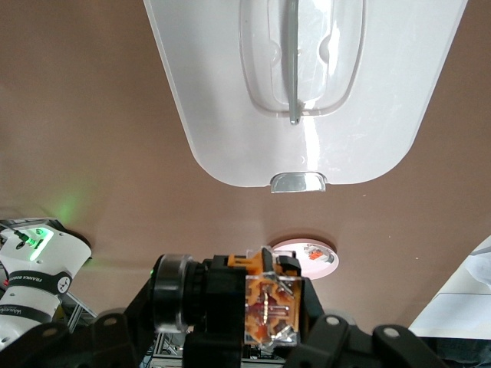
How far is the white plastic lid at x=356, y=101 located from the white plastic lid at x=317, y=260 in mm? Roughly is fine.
around 531 mm

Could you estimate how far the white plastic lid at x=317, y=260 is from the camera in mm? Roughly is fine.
around 729 mm

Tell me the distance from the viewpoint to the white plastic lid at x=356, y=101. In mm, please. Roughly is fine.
around 270 mm

